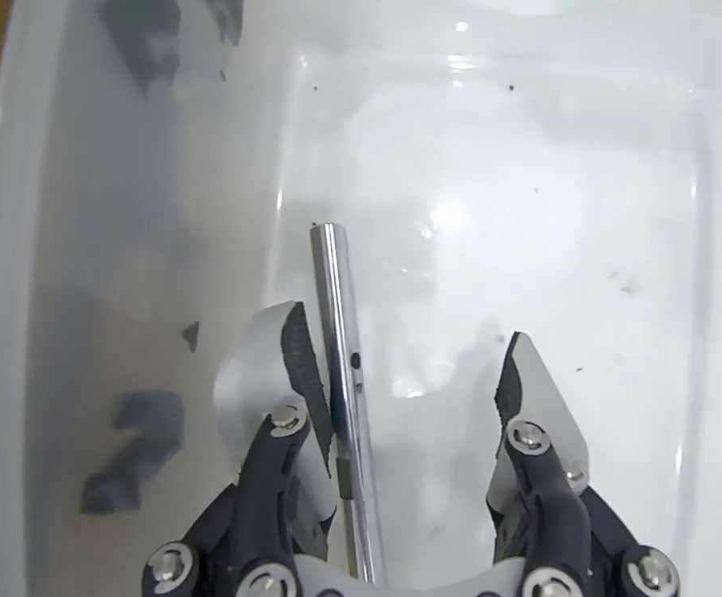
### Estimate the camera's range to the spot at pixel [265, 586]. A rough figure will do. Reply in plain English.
The spot at pixel [265, 586] sits about 58 mm away.

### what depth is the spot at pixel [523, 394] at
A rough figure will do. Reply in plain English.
It's 93 mm away.

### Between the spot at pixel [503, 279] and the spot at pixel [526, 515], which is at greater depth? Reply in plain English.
The spot at pixel [503, 279] sits farther back.

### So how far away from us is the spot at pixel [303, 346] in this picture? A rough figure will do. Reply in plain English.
About 110 mm from the camera.

